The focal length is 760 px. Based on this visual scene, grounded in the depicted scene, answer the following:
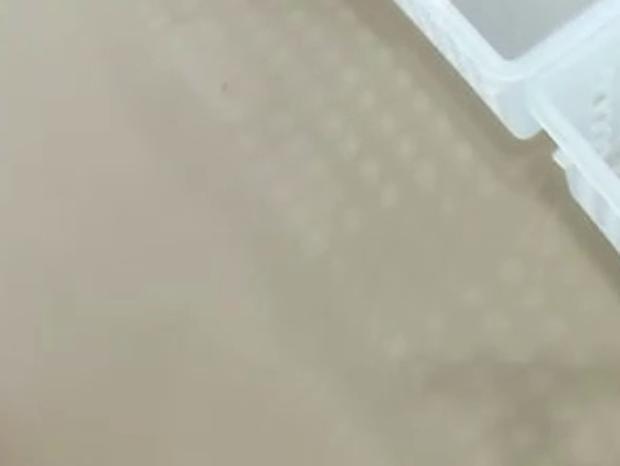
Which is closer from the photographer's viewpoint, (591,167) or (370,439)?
(591,167)

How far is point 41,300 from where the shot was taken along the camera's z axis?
0.303 meters

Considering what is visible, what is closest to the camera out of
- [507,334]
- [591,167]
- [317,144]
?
[591,167]

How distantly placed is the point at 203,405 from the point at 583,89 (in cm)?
16.8

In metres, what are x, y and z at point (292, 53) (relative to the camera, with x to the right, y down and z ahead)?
(-0.008, -0.070, 0.295)

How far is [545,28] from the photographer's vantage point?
0.264 meters

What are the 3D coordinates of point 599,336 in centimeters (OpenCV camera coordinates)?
(9.4, 3.2, 23.5)

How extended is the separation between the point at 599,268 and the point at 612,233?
0.019 meters

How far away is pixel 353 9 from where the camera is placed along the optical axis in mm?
292

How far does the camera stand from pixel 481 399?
0.794 feet

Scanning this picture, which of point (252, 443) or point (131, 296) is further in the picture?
point (131, 296)

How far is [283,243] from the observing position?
10.86 inches

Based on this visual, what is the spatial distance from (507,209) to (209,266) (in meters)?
0.109

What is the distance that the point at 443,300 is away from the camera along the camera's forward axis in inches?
9.98

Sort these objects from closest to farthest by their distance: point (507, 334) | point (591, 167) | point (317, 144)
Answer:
point (591, 167) → point (507, 334) → point (317, 144)

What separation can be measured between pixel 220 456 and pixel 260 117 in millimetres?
127

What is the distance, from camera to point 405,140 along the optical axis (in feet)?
0.892

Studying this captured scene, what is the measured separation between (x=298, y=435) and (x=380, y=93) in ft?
0.415

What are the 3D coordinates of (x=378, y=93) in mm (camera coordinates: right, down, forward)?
(24, -52, 279)

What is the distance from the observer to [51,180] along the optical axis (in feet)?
1.034

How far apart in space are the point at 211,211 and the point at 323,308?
2.31 inches

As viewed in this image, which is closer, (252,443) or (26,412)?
(252,443)

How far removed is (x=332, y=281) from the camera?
0.876 ft
